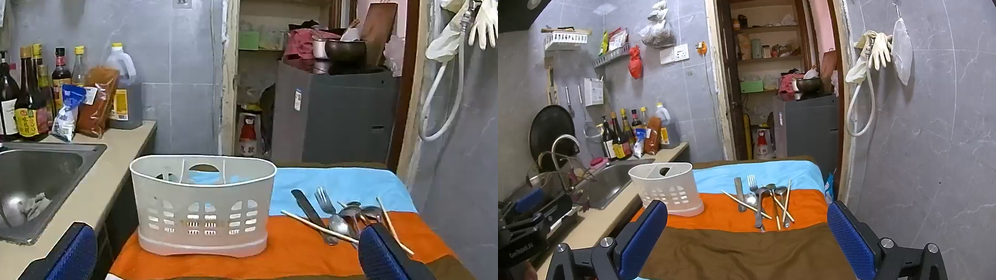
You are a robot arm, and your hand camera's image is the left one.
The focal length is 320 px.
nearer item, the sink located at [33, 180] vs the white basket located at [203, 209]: white basket
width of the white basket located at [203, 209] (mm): 179
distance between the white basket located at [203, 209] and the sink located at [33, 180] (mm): 632
